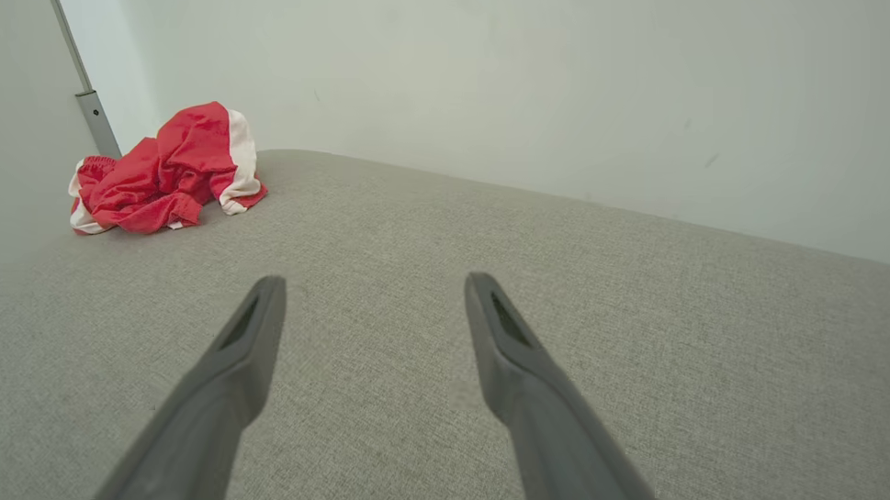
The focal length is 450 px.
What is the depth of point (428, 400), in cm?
22.6
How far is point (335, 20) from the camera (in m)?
0.680
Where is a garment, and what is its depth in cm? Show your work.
Position in the image: (165, 171)
Edge pixels: (73, 199), (256, 148)
Size in pixels = sqrt((256 - 73)^2 + (199 - 148)^2) = 190 px
True size ≈ 18.0 cm
Distance from the camera = focal length * true size / size in pixels = 450 * 18.0 / 190 = 42.6 cm
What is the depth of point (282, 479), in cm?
20.5
